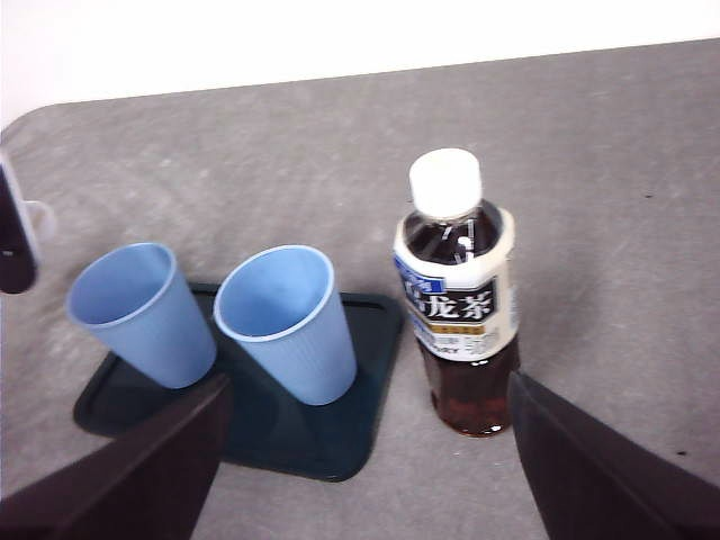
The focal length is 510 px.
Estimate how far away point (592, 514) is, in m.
0.085
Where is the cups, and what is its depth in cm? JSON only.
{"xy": [147, 316], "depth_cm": 35.5}
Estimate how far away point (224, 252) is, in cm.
53.6
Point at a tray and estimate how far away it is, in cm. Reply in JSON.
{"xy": [339, 444], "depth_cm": 36.3}
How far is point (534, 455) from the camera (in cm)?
10.6
